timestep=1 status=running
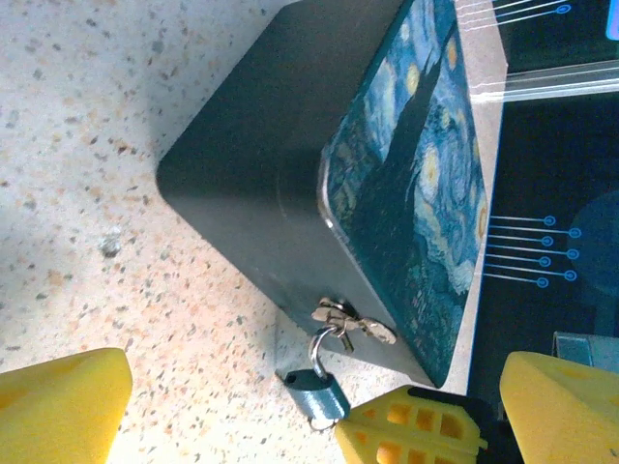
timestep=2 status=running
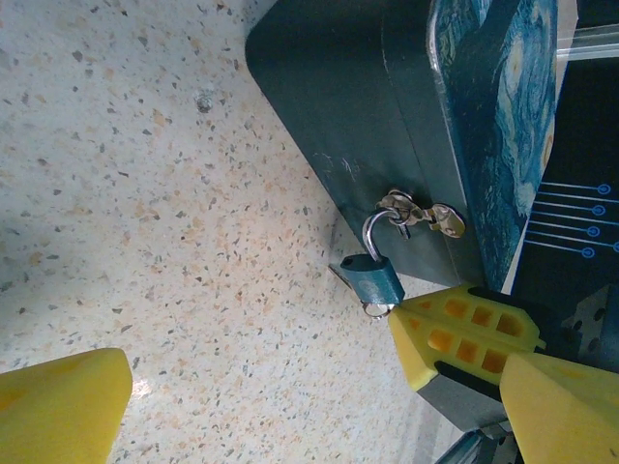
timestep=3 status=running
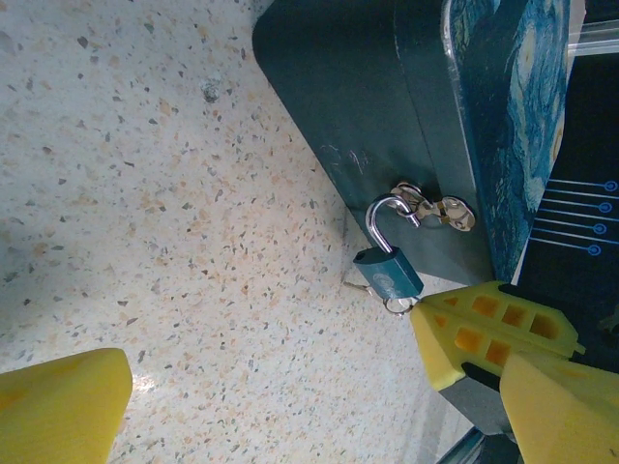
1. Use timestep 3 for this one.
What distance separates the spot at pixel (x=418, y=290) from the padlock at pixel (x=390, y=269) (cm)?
1.8
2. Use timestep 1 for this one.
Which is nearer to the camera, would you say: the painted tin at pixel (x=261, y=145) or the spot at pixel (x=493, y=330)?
painted tin at pixel (x=261, y=145)
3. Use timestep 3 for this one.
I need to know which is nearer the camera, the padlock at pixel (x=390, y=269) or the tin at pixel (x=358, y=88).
tin
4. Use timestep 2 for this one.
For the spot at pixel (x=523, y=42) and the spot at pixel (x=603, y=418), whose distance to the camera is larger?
spot at pixel (x=523, y=42)
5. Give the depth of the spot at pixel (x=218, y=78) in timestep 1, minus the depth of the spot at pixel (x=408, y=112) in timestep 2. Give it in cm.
3.8
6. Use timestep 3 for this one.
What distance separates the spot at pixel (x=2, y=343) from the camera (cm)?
9.7
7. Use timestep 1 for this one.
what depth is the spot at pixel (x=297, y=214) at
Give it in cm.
10.0
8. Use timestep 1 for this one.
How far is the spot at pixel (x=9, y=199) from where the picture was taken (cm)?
10.1
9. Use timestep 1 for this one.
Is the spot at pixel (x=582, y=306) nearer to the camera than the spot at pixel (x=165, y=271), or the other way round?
spot at pixel (x=165, y=271)
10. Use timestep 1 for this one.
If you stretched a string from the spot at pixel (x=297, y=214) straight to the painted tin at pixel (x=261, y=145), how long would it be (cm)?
2.6
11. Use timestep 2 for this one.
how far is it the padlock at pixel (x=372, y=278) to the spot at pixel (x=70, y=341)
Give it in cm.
12.0
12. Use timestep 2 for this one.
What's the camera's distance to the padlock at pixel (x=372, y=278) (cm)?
17.5
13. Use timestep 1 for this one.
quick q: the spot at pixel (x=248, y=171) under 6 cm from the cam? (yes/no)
No.
